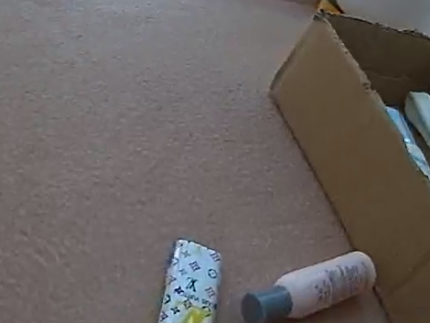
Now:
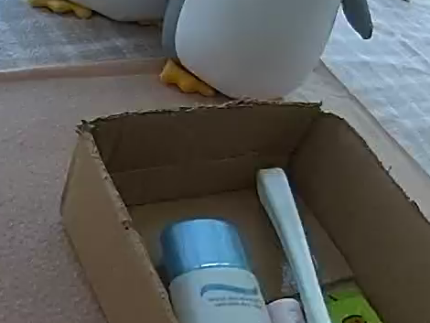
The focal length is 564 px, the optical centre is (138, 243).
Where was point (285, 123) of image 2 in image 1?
out of view
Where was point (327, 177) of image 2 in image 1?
out of view
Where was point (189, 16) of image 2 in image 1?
out of view
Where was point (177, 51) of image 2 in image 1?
out of view
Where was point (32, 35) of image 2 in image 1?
out of view
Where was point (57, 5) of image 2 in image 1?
out of view
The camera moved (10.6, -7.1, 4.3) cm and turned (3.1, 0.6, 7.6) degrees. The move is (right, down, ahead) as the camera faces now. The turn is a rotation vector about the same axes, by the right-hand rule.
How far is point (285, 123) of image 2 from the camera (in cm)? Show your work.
Same point in image 1: out of view, so can't triangulate
Depth by eye ≈ 31.8 cm
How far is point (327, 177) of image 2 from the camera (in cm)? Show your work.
Same point in image 1: out of view, so can't triangulate
Depth by eye ≈ 33.2 cm
